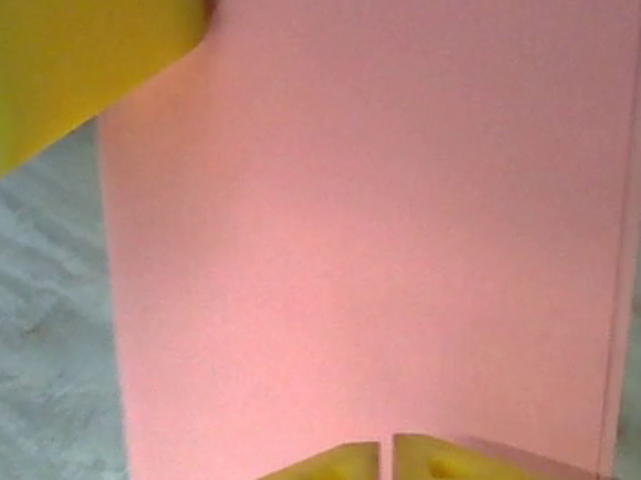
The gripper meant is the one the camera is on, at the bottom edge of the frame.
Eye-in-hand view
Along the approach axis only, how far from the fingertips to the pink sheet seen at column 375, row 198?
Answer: 22 millimetres in the pointing direction.
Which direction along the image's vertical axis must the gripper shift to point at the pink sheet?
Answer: Move the hand up.
